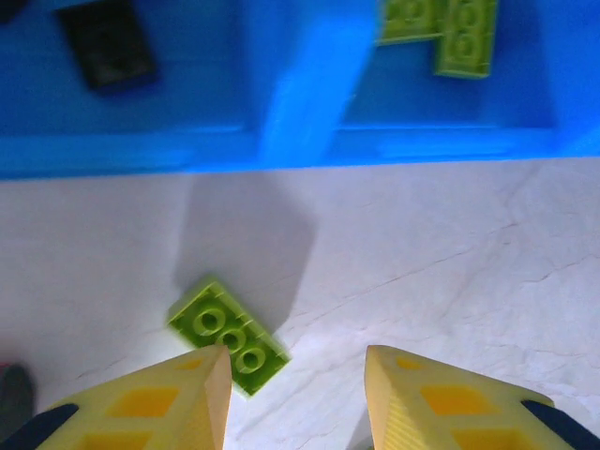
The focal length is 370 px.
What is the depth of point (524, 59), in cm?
19.5
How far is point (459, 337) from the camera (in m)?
0.260
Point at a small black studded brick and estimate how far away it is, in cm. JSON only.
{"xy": [108, 48], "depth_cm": 15.4}
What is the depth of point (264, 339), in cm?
19.6
